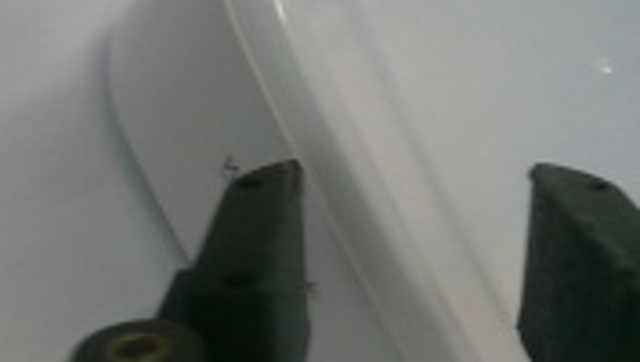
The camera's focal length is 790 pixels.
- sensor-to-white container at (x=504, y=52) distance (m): 0.119
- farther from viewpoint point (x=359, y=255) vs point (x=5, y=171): point (x=5, y=171)
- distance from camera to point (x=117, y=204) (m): 0.147
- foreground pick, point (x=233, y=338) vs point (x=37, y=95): point (x=233, y=338)
